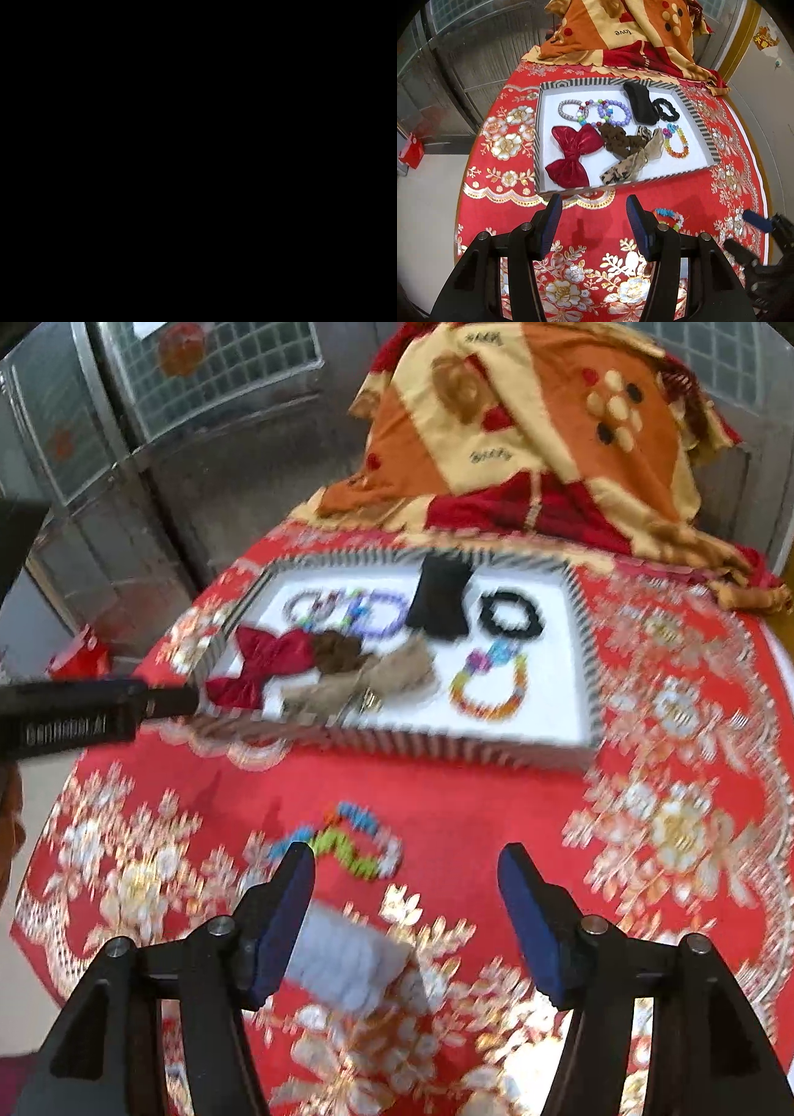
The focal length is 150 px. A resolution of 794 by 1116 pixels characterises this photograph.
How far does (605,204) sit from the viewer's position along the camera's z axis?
0.702 feet

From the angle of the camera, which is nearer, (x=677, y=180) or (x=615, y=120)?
(x=677, y=180)

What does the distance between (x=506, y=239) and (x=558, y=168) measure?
0.142m

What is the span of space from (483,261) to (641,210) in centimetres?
9.9

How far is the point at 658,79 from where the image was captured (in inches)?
14.56

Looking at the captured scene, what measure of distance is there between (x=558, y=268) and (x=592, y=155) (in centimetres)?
17.9

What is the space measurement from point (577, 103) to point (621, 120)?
0.095 m

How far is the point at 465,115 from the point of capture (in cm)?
81.8

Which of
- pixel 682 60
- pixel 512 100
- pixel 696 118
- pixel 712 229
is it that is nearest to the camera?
pixel 712 229

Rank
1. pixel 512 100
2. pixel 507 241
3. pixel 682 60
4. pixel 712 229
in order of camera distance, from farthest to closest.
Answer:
pixel 682 60, pixel 512 100, pixel 712 229, pixel 507 241

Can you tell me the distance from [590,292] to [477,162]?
0.922ft

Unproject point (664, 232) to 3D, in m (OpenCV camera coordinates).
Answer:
(0.039, 0.039, 0.072)

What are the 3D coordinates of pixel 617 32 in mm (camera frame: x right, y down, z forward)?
(76, -420, 357)

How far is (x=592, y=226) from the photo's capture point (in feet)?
0.654

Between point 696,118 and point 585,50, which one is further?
point 585,50

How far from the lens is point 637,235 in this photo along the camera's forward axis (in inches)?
3.41

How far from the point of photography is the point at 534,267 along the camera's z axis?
0.166 metres

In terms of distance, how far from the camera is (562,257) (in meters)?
0.177

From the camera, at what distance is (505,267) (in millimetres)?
158

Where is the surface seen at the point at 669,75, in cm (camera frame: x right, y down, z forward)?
(24.6, -28.2, 39.1)

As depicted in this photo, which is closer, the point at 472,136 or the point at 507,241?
the point at 507,241

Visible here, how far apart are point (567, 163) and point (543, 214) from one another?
0.426 ft

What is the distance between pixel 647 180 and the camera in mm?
200
